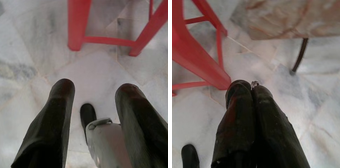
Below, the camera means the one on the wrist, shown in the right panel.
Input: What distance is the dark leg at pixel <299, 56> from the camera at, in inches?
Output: 23 inches
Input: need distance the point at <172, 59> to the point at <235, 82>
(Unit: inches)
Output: 13 inches
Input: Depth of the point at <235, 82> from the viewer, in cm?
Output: 9 centimeters
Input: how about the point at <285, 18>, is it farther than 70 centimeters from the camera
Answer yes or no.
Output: no
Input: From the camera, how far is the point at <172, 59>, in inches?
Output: 13 inches
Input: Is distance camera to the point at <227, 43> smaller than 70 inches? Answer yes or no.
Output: yes
